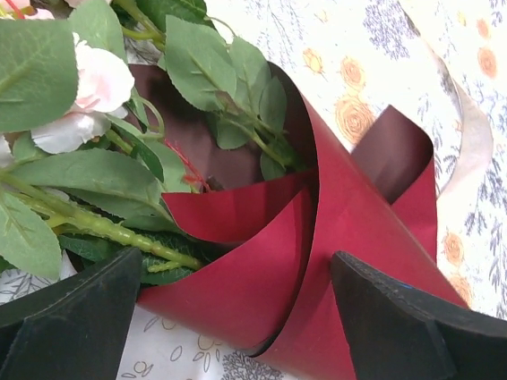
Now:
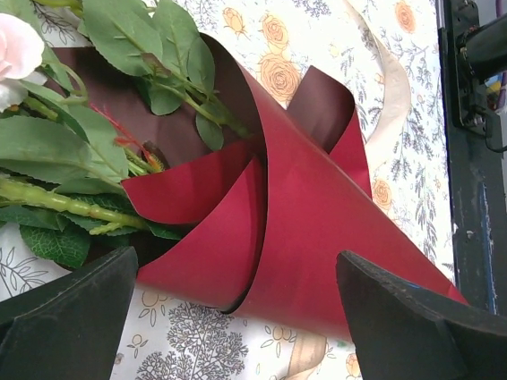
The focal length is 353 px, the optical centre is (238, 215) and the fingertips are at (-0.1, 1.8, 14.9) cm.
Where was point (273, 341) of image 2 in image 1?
out of view
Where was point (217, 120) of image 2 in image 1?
[282, 160]
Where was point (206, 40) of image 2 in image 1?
[281, 80]
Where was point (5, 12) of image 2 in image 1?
[101, 48]
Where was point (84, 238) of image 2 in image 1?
[142, 275]
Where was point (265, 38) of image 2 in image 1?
[342, 79]
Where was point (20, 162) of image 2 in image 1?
[91, 193]
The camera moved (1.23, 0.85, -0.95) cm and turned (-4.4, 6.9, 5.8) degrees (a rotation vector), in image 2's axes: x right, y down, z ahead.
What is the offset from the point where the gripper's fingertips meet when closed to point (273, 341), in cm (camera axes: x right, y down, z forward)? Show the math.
Match in image 1: out of view, so can't triangulate
Depth ≈ 24.4 cm
Right of the camera = (x − centre x) × depth / focal length = (273 − 238) × 24.4 / 353 = 2.4 cm
Down from the camera = (y − centre y) × depth / focal length = (341 − 215) × 24.4 / 353 = 8.7 cm
Offset = (right, down, depth) − fingertips = (2.4, 8.7, 24.4) − (-0.1, 1.8, 14.9) = (2.5, 6.9, 9.5) cm
Between the fingers? no
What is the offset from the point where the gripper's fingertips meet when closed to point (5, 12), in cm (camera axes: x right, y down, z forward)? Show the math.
Match in image 1: (101, 48)
Lens distortion: small, but the parallax is too slight for a reliable depth
Depth ≈ 13.9 cm
Right of the camera ≈ -9.3 cm
Down from the camera ≈ -8.1 cm
Offset = (right, down, depth) − fingertips = (-9.3, -8.1, 13.9) − (-0.1, 1.8, 14.9) = (-9.2, -9.9, -1.0) cm
Between the fingers? no
